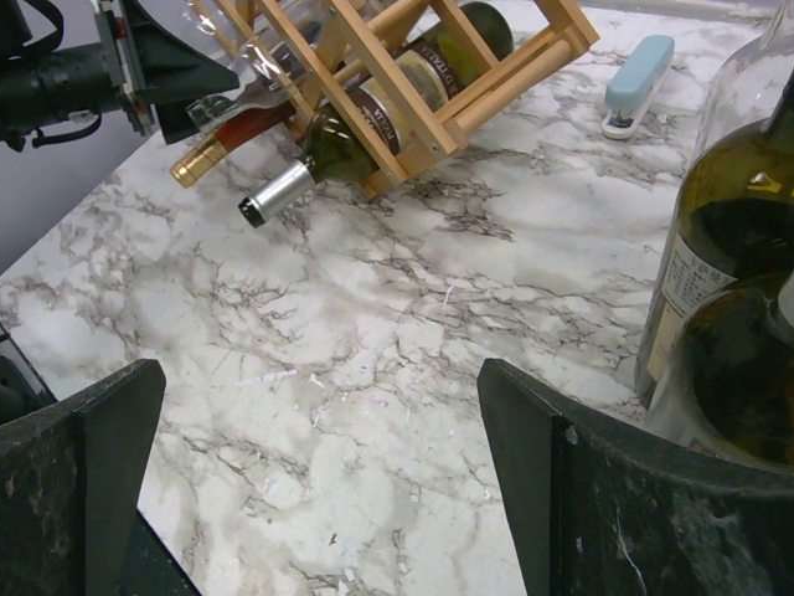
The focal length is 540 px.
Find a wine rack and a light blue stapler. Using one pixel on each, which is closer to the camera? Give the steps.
Wine rack: at (359, 42), depth ≈ 32.5 cm
Light blue stapler: at (635, 83), depth ≈ 45.7 cm
Compare the depths: 32.5 < 45.7
Closer: wine rack
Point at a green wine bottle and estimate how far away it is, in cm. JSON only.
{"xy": [436, 61], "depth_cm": 46.7}
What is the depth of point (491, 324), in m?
0.432
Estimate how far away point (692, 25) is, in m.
0.542
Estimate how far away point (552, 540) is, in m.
0.098
